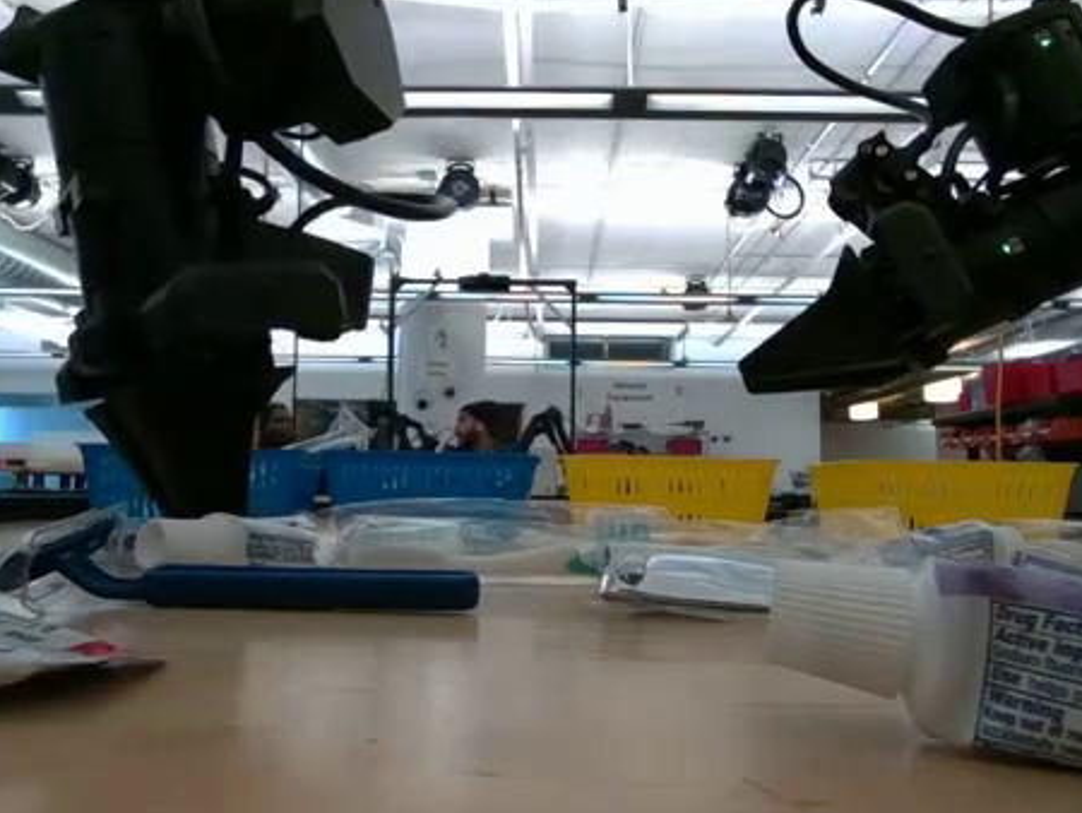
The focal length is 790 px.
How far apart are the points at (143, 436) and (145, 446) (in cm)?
0.5
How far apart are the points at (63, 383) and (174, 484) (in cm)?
9.4
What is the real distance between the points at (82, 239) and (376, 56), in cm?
12.4
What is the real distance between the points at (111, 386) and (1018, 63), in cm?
43.0
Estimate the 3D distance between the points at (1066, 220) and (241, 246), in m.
0.366
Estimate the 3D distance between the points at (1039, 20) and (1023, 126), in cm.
4.9
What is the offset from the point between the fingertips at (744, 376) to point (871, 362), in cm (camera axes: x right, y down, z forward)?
4.3, -0.5, -6.2
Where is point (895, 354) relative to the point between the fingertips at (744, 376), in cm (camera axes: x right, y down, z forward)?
4.8, -0.7, -7.5
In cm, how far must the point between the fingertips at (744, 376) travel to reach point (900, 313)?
9.4
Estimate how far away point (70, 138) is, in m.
0.279
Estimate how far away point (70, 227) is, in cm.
28.7
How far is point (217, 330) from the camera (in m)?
0.226
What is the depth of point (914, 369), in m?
0.454
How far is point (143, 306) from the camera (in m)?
0.222
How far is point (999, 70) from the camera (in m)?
0.377
